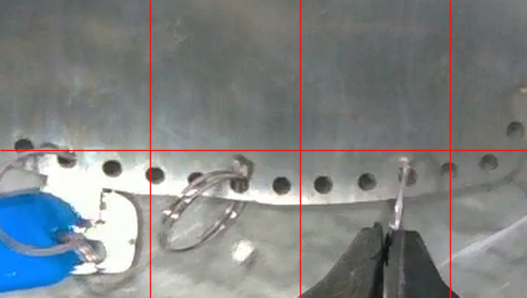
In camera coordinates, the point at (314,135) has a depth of one hundred fifty millimetres.
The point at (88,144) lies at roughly one hundred fifty-nine millimetres from the camera.
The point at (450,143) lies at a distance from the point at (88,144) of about eighty-three millimetres.
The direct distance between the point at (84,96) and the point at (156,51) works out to nineteen millimetres.
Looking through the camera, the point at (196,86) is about one hundred fifty-three millimetres away.
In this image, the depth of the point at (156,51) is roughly one hundred fifty-four millimetres.
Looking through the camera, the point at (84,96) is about one hundred fifty-eight millimetres away.
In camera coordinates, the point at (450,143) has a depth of one hundred forty-five millimetres.
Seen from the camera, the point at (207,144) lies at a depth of one hundred fifty-five millimetres.
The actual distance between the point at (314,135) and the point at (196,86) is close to twenty-nine millimetres.
